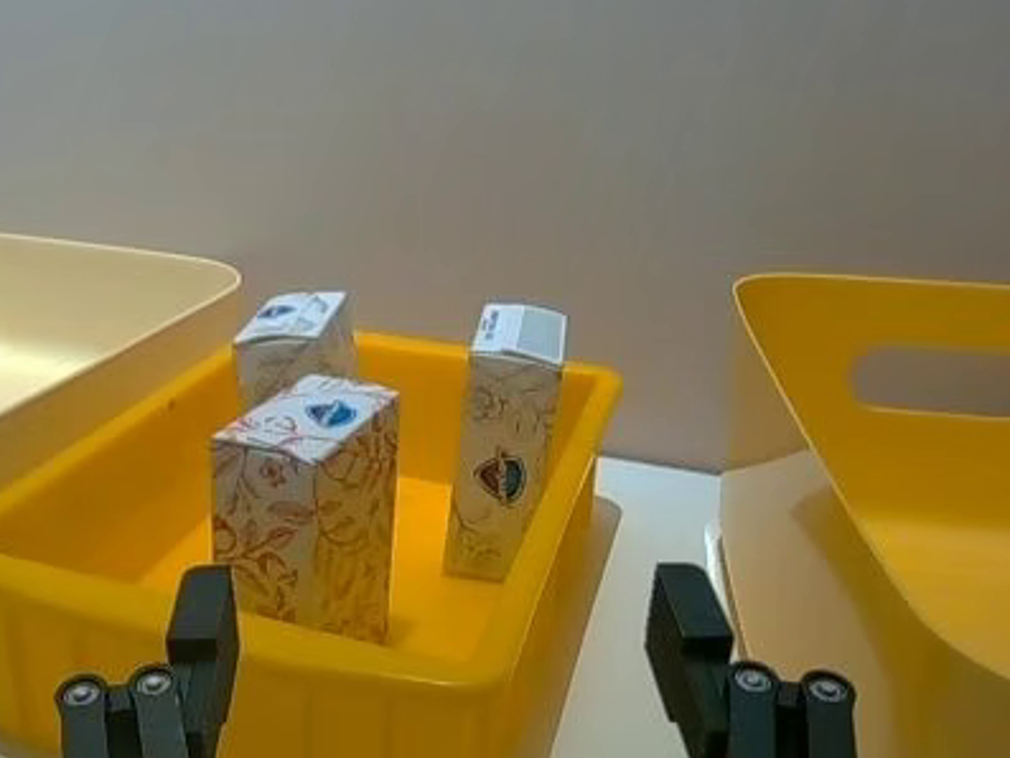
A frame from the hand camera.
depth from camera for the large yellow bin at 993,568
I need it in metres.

~0.437 metres.

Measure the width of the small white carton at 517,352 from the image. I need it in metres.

~0.033 metres.

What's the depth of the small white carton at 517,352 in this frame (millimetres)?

~371 millimetres.

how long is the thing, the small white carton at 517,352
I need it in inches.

~4.4 inches.

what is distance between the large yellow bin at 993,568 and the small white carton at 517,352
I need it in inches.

~9.7 inches.

